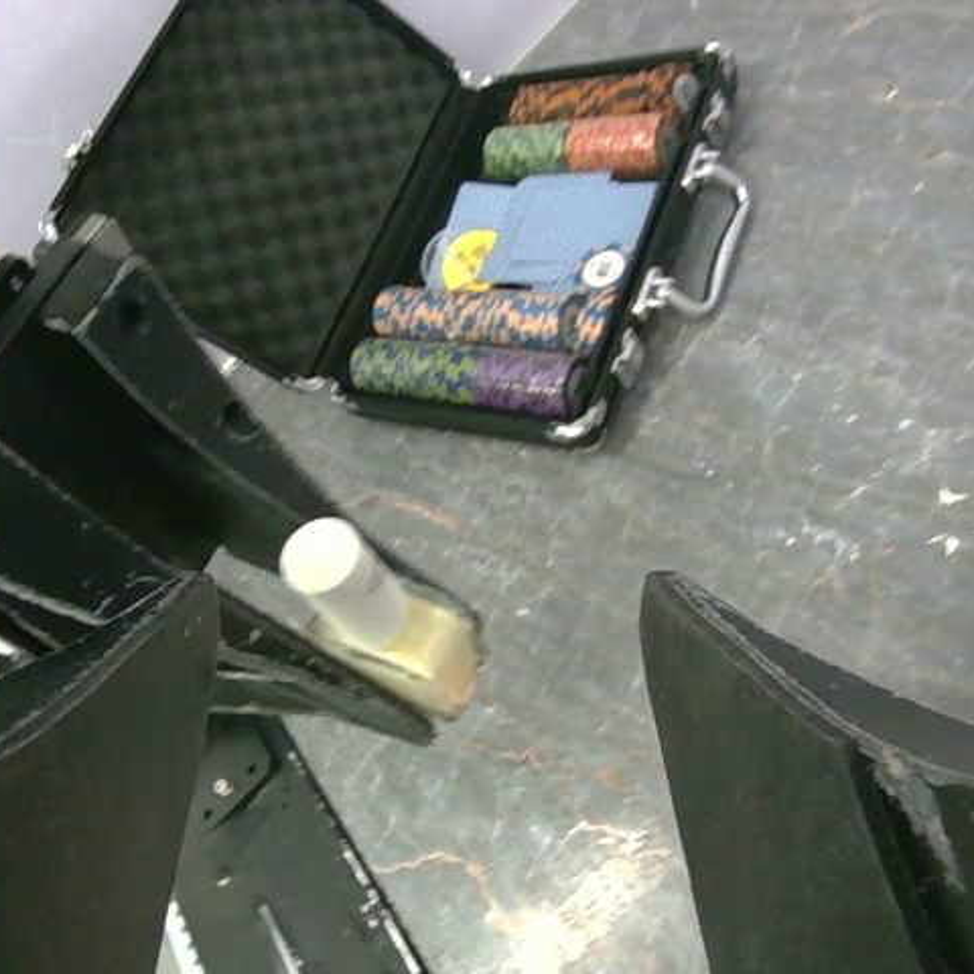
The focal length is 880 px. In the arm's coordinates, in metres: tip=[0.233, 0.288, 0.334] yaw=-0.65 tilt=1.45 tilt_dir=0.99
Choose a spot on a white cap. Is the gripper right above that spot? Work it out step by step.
White cap: pixel (333, 569)
Going straight down, the gripper lands at: (780, 854)
Error right in the picture ≈ -0.022 m
Error up in the picture ≈ 0.009 m
Picture right, in the arm's axes = (cos(yaw), sin(yaw)) = (cos(-0.65), sin(-0.65)) = (0.796, -0.605)
Picture up, in the arm's axes = (-sin(yaw), cos(yaw)) = (0.605, 0.796)
Move = error right · picture right + error up · picture up = -0.022 · (0.796, -0.605) + 0.009 · (0.605, 0.796) = (-0.012, 0.020) m
Target = tip + move = (0.233, 0.288) + (-0.012, 0.020) = (0.221, 0.308) m
Distance to move = √((-0.012)² + 0.020²) = 0.023 m
Lined up (within 0.02 m)? 0.023 ≥ 0.02, so no
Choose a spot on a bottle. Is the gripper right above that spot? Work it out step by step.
Bottle: pixel (388, 623)
Going straight down, the gripper lands at: (780, 854)
Error right in the picture ≈ -0.024 m
Error up in the picture ≈ 0.007 m
Picture right, in the arm's axes = (cos(yaw), sin(yaw)) = (cos(-0.65), sin(-0.65)) = (0.796, -0.605)
Picture up, in the arm's axes = (-sin(yaw), cos(yaw)) = (0.605, 0.796)
Move = error right · picture right + error up · picture up = -0.024 · (0.796, -0.605) + 0.007 · (0.605, 0.796) = (-0.015, 0.020) m
Target = tip + move = (0.233, 0.288) + (-0.015, 0.020) = (0.218, 0.308) m
Distance to move = √((-0.015)² + 0.020²) = 0.025 m
Lined up (within 0.02 m)? 0.025 ≥ 0.02, so no
